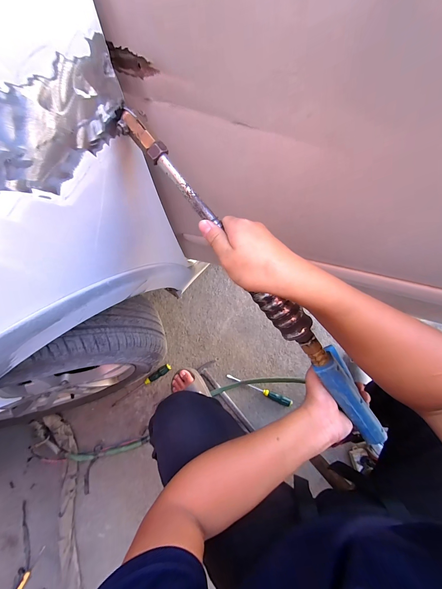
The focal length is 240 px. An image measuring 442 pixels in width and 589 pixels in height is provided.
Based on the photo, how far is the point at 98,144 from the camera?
274 millimetres

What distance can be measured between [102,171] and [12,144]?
9.0 cm

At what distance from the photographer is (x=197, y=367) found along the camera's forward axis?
0.923 metres

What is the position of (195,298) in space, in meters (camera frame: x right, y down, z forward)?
(-0.108, 0.017, 1.021)

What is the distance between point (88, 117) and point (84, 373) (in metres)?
0.573

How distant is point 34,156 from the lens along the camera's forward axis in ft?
0.780

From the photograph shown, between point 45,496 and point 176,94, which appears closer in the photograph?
point 176,94

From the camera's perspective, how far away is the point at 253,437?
1.157 feet

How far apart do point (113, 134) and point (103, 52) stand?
0.069 meters

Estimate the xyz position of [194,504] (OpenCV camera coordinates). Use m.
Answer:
(-0.034, 0.266, 0.305)

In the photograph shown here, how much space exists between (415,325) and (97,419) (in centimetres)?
98.9

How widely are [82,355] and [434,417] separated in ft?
1.735

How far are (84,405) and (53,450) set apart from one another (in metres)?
0.150

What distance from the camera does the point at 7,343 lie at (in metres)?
0.311

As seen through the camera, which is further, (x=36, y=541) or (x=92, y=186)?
(x=36, y=541)

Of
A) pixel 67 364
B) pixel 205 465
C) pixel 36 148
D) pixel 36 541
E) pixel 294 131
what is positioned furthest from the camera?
pixel 36 541

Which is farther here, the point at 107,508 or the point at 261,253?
the point at 107,508

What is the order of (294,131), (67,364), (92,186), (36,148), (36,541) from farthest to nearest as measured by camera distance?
1. (36,541)
2. (67,364)
3. (92,186)
4. (294,131)
5. (36,148)

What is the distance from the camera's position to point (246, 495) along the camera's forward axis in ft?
1.067

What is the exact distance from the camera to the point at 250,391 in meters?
0.894

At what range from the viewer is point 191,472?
328 millimetres

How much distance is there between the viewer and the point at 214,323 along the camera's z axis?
0.985 metres

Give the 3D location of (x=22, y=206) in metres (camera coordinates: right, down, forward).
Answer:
(-0.212, -0.094, 0.258)
